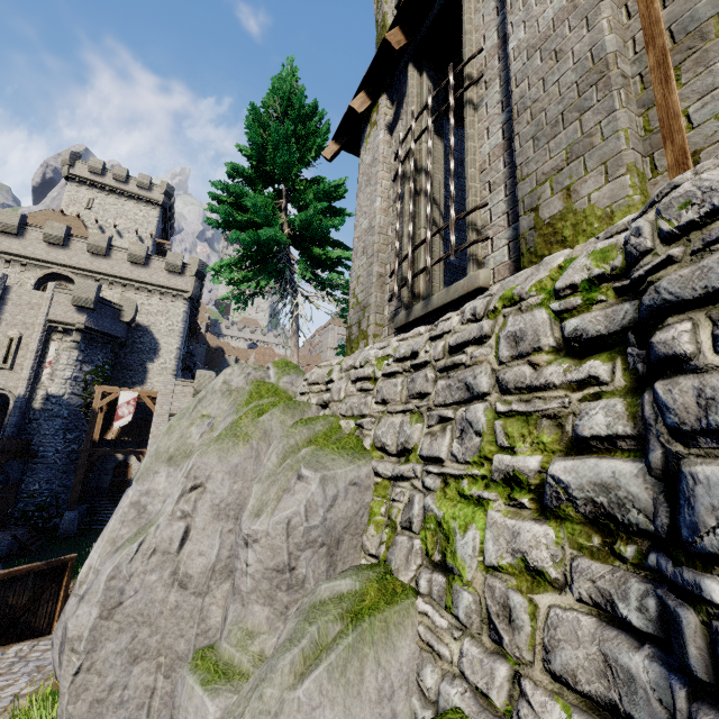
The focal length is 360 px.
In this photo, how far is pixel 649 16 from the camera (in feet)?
9.07

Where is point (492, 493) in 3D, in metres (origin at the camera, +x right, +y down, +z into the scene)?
(0.91, 0.92, 2.46)

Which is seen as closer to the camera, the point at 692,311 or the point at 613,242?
the point at 692,311

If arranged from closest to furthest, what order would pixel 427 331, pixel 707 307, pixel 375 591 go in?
pixel 707 307 < pixel 375 591 < pixel 427 331

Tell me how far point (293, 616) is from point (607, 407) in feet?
9.57

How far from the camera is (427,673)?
240 cm

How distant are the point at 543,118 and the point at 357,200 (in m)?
4.55

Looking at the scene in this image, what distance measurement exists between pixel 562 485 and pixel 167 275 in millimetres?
38034

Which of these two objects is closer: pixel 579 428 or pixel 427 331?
pixel 579 428

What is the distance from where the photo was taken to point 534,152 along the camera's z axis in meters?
3.36

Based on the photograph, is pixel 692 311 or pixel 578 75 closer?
pixel 692 311

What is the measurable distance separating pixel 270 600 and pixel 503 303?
11.2ft

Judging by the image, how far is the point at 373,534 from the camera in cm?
378

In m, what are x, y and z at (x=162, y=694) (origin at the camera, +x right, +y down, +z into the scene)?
(-1.95, 3.32, 3.56)

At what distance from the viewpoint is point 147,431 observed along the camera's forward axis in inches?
1190

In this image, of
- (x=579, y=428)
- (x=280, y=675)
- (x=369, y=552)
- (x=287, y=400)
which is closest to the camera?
(x=579, y=428)

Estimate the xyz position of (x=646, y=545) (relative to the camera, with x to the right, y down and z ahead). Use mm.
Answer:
(1287, 834, 1612)

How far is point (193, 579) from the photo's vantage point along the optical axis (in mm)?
3910

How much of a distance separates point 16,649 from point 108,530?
5.14 metres

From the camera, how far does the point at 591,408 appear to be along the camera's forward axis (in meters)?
2.00

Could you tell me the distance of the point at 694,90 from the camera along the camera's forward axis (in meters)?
2.43

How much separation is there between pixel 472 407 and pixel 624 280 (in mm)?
1325

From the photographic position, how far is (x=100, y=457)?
88.3 feet
